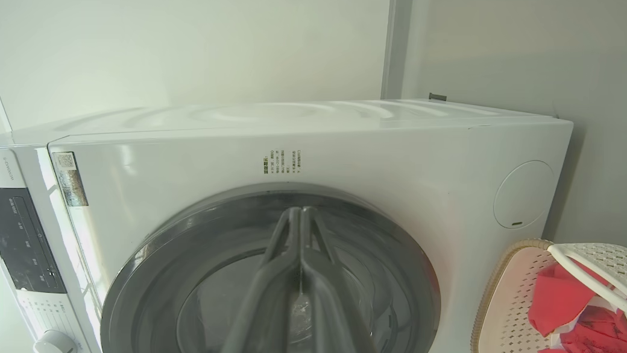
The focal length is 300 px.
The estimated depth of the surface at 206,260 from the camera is 39.0 cm.
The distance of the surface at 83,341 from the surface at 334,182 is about 47.7 cm.
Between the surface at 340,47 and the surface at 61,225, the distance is 85.0 cm.
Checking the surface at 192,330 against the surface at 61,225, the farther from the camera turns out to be the surface at 192,330.
